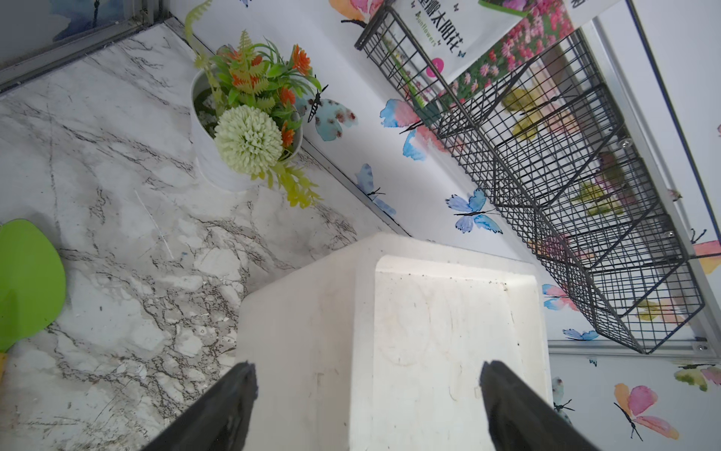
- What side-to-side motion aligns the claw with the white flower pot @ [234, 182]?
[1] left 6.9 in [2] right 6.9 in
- [1]
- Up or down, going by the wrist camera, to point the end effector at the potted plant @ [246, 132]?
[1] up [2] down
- [1]
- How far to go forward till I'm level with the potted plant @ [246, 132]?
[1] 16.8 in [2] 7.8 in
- [2]
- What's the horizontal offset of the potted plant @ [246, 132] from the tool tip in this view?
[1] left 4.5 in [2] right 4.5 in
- [1]
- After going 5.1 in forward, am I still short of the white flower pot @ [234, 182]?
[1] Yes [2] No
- [1]
